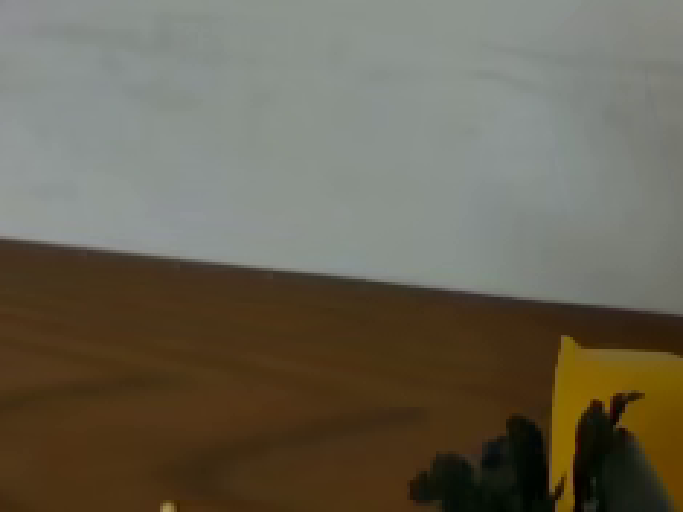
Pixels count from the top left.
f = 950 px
Q: Work out how far point <62, 225> is from the camera's viewpoint. Tell me briefly.
A: 19.4 in.
Q: camera to point <216, 493> distance pls
Answer in a sentence.
A: It's roughly 16.6 in from the lens.
Q: Point <39, 434> — depth? Tell me briefly.
A: Roughly 17.7 in from the viewpoint.
Q: ok so point <440, 408> and point <524, 39>, which one is further away from the camera in this shot
Answer in a sentence.
A: I think point <440, 408>.
Q: I need to know if point <158, 56> is closer than 9.2 in to the camera. True or false?
A: False
Q: In this photo, does point <184, 504> lie less than 11 in from the point the shot was taken from? True or false?
A: False
